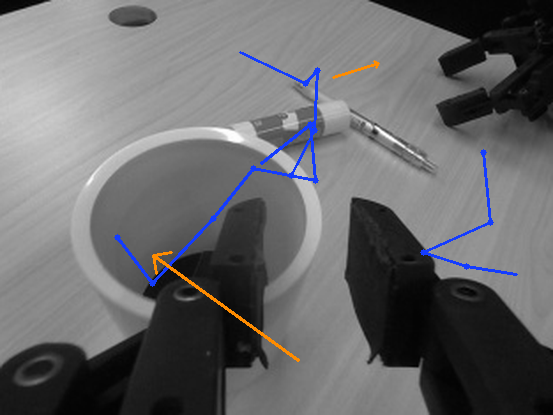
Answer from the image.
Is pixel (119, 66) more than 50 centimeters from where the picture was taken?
No.
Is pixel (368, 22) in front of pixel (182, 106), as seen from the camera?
No.
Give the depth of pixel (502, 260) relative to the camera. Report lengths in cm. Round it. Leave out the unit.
26
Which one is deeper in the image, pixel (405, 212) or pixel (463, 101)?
pixel (463, 101)
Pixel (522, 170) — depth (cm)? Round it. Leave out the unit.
32
